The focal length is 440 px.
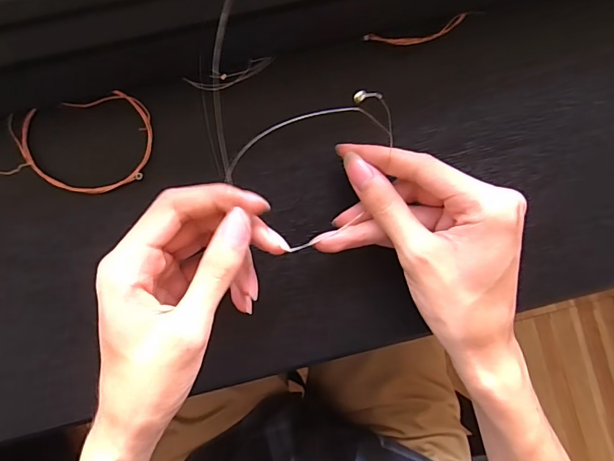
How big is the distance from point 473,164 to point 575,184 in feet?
0.260

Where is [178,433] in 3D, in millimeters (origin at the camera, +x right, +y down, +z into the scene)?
(-129, 201, 433)

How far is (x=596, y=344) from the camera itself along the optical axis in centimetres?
107.2

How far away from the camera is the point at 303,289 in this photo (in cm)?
28.8

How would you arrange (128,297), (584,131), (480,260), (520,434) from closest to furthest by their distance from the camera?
(128,297), (480,260), (520,434), (584,131)

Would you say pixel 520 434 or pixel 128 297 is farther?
pixel 520 434

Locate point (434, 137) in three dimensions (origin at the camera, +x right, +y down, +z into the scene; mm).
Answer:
(78, -58, 282)

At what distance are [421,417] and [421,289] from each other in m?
0.275

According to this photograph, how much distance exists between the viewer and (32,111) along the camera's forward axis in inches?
9.92

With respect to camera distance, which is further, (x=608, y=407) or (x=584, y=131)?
(x=608, y=407)

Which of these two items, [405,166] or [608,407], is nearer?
[405,166]

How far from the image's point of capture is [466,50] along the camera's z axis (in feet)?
0.928

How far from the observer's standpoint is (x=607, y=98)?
309mm

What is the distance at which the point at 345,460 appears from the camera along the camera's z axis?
0.420m

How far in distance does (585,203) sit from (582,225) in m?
0.016

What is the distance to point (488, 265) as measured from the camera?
0.762 feet

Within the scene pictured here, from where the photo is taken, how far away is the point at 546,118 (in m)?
0.299

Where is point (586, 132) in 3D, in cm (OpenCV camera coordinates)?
(18.7, -6.6, 31.1)

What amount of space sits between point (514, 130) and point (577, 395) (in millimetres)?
995

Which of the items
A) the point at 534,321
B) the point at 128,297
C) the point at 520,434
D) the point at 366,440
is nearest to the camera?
the point at 128,297

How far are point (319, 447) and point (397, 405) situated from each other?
9.0cm

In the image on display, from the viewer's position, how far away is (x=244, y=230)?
221mm

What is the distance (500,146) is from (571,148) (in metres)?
0.055
